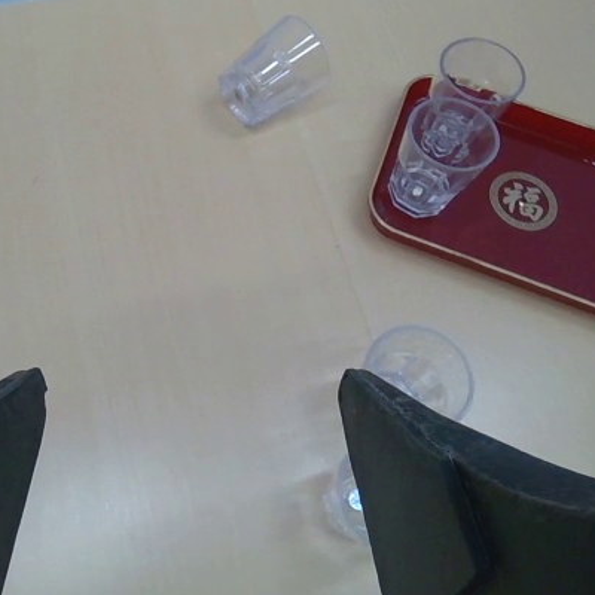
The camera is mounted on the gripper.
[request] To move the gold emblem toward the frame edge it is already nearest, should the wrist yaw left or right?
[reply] Left.
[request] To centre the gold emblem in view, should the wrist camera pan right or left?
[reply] Right.
